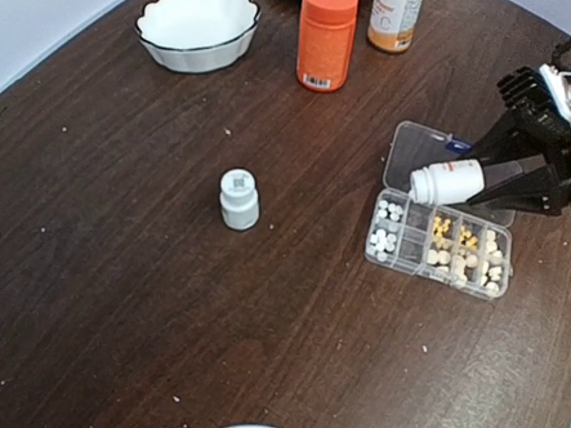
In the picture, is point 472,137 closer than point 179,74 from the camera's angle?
Yes

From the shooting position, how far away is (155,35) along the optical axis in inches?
18.05

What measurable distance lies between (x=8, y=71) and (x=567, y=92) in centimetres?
59.1

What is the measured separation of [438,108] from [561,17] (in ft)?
1.327

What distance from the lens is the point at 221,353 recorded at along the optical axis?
0.312 meters

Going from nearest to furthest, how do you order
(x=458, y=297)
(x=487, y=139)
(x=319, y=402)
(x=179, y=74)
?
1. (x=319, y=402)
2. (x=487, y=139)
3. (x=458, y=297)
4. (x=179, y=74)

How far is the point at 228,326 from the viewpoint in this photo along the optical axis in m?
0.323

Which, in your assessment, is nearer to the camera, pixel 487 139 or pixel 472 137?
pixel 487 139

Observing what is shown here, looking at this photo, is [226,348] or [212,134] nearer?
[226,348]

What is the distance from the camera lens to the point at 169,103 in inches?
17.25

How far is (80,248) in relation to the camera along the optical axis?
351 mm

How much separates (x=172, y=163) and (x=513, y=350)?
34.9cm

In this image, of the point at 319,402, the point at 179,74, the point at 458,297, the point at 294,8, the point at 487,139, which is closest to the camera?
the point at 319,402

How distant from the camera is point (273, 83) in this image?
457mm

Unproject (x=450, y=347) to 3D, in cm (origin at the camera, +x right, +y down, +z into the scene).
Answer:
(13.4, 10.4, 32.1)

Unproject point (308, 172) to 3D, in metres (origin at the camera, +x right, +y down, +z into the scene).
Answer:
(0.021, -0.038, 0.398)

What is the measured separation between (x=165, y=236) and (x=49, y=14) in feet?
1.228

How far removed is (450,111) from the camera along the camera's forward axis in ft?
1.479

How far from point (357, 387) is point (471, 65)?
413 mm

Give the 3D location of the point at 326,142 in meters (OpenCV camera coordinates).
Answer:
(0.040, -0.069, 0.418)

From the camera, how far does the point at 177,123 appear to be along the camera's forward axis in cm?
42.4

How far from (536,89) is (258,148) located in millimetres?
258

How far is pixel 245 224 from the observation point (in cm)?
36.0
